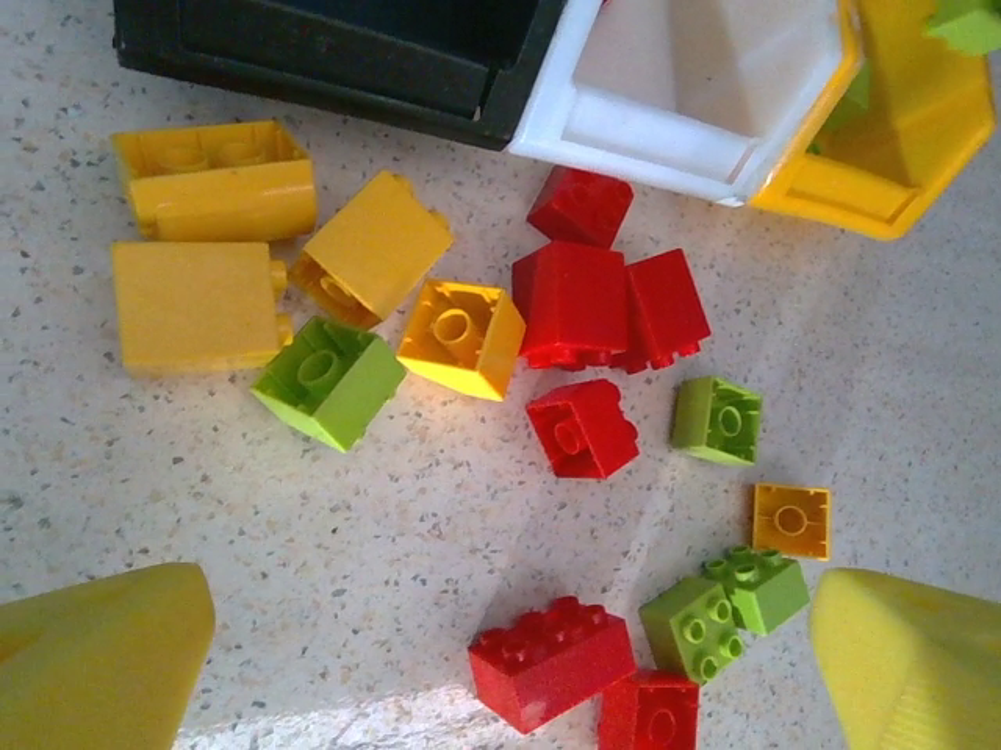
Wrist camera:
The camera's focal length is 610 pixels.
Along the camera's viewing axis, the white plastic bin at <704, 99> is 283mm out.
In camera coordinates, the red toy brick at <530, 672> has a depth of 192mm.
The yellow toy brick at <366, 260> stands 32mm high.
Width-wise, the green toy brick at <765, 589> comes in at 34mm.
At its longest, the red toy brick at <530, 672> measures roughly 56mm.
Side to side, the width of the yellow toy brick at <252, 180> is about 48mm.
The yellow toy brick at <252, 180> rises 37mm from the work surface.
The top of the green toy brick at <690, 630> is 23mm above the work surface.
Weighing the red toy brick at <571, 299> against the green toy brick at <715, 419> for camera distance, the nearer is the red toy brick.
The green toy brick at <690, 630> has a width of 34mm.
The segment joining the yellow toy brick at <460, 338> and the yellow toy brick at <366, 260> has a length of 40mm.
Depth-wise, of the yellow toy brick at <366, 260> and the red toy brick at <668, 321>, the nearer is the yellow toy brick.
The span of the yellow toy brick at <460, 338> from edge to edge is 40mm.
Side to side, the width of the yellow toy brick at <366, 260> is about 31mm.
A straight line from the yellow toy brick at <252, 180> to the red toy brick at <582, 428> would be 130mm long.
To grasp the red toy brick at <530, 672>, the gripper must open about 34mm.
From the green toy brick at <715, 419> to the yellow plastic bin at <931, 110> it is 207mm.
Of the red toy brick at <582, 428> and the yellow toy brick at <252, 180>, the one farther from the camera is the red toy brick.
